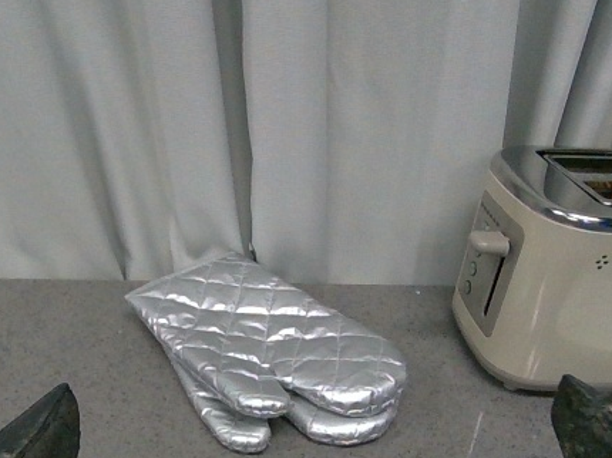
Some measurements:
forward distance from the gripper tips along the tool axis to the toaster at <584, 285> = 31.4 cm
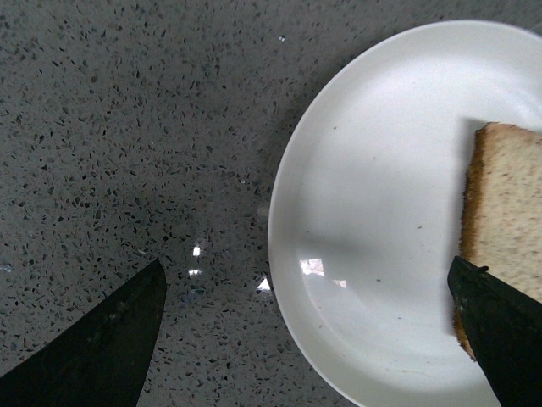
forward distance from the gripper tips along the tool axis to the bread at <508, 230> = 5.0 cm
